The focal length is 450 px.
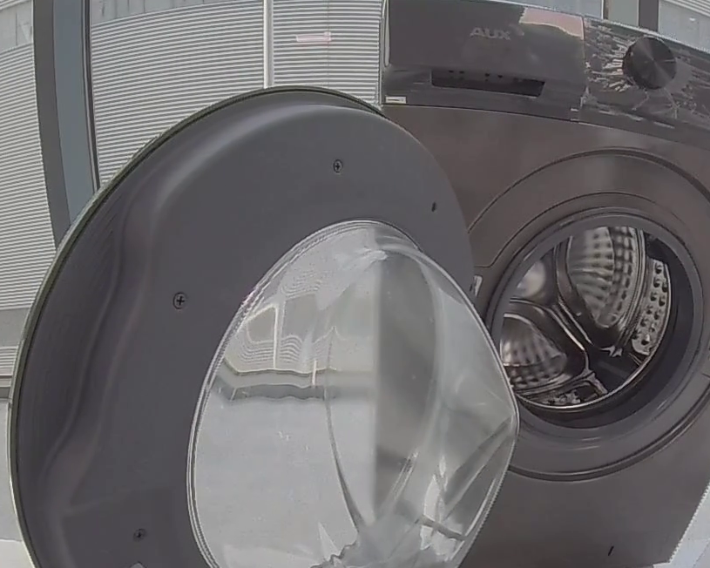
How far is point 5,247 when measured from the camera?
4.066ft

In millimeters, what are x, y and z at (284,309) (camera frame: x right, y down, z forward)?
(-40, 14, 258)

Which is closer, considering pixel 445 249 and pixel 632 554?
pixel 445 249

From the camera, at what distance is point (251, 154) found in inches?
9.03

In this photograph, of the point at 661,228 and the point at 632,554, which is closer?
the point at 661,228

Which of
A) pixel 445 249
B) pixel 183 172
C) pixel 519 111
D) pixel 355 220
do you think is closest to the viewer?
pixel 183 172

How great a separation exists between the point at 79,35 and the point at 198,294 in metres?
1.341

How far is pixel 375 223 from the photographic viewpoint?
322 mm

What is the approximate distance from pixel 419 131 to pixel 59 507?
464mm

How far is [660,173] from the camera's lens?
1.615 feet

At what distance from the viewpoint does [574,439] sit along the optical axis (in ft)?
1.908

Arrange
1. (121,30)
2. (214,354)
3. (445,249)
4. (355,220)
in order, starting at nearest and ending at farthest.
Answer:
1. (214,354)
2. (355,220)
3. (445,249)
4. (121,30)

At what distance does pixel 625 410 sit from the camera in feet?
1.942

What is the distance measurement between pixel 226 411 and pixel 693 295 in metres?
0.602

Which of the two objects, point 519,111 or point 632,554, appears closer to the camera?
point 519,111

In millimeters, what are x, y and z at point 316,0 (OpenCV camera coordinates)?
(-95, -748, 1138)

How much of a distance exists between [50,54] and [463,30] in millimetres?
1092

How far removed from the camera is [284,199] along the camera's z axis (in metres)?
0.251

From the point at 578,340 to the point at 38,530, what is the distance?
2.760 feet

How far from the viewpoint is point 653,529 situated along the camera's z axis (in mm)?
625

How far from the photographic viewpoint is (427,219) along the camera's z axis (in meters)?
0.380

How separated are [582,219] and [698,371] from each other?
30.2cm

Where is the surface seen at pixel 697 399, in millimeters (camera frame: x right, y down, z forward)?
(513, 144, 566)
